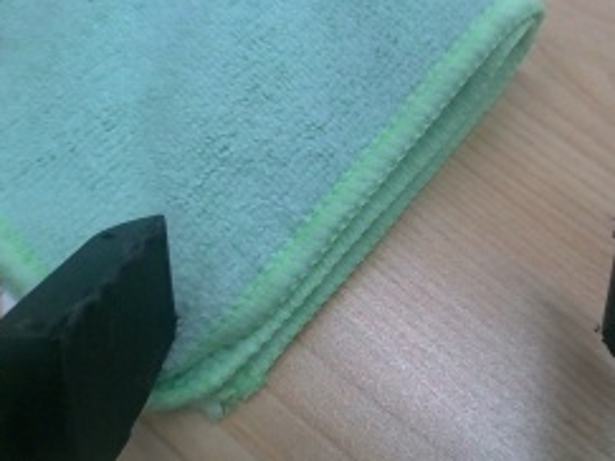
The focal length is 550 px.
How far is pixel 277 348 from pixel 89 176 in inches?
1.88

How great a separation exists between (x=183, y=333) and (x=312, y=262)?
24mm

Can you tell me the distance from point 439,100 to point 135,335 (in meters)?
0.07

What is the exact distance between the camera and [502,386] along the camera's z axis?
0.10 m

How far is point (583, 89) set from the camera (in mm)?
135

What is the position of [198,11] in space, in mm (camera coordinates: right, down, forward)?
(-22, -46, 115)

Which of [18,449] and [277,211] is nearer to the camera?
[18,449]

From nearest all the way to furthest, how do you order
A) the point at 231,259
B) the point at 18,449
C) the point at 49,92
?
the point at 18,449 < the point at 231,259 < the point at 49,92

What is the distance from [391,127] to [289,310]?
37 mm

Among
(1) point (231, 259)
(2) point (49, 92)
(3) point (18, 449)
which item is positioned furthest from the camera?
(2) point (49, 92)

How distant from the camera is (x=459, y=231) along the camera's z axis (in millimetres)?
120

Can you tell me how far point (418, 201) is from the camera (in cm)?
12.4

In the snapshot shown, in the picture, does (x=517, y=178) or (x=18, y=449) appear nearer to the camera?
(x=18, y=449)

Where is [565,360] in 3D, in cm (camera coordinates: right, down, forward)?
(5.0, 2.6, 10.5)

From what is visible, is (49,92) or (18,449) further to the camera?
(49,92)

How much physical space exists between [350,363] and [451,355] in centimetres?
2.0

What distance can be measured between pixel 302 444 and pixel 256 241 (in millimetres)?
40

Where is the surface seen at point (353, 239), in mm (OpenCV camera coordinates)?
(8, 2, 97)

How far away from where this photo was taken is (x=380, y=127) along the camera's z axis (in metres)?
0.10

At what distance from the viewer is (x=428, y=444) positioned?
0.10 m

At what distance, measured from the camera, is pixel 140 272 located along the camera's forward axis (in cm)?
7.9

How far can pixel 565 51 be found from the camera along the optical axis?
0.14m

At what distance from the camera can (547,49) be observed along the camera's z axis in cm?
14.2
